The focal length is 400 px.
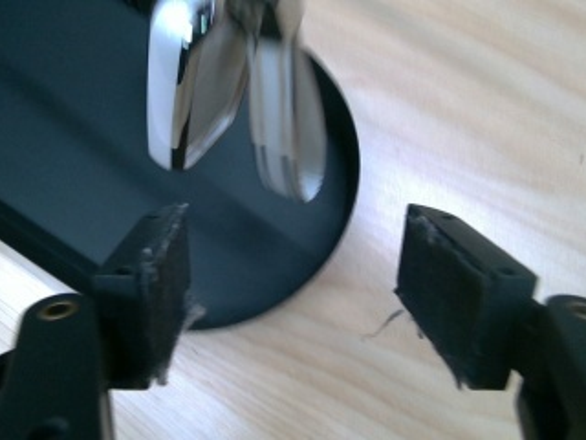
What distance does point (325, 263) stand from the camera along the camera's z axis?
7.87 inches

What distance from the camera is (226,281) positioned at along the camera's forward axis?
0.659 feet

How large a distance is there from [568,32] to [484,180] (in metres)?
0.10

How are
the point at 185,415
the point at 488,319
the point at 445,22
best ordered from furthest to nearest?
the point at 445,22
the point at 185,415
the point at 488,319

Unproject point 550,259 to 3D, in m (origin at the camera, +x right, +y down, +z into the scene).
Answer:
(0.128, 0.020, 0.209)

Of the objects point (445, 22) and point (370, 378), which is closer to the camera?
point (370, 378)

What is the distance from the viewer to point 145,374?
0.237ft

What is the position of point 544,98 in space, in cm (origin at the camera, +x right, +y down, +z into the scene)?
(13.6, -6.6, 22.5)

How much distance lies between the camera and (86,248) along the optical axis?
0.661 ft

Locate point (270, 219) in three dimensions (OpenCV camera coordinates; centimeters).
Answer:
(-1.2, 0.0, 20.7)

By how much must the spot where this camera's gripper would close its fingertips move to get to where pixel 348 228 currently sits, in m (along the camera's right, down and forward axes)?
(0.028, -0.002, 0.096)

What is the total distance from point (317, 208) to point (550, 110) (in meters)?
0.14

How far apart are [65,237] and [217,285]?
86 mm

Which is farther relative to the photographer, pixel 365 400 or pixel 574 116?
pixel 574 116

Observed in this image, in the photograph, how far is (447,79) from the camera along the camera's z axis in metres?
0.23

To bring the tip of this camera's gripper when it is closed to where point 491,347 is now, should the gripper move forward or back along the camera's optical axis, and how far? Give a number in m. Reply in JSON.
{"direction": "back", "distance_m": 0.036}

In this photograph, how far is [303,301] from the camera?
20.1 cm

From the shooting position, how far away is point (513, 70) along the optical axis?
22.8 cm

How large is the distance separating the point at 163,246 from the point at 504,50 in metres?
0.23

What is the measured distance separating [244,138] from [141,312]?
0.519 feet

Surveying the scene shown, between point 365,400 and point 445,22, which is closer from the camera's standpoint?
point 365,400

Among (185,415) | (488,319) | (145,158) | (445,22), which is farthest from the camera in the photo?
(445,22)

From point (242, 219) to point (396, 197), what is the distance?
81 mm

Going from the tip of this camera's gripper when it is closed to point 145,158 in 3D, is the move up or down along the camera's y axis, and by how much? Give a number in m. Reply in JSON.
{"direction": "up", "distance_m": 0.040}

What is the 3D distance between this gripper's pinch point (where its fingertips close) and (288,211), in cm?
9.6

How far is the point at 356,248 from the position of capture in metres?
0.21

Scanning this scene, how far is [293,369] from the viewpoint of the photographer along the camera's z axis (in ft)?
0.64
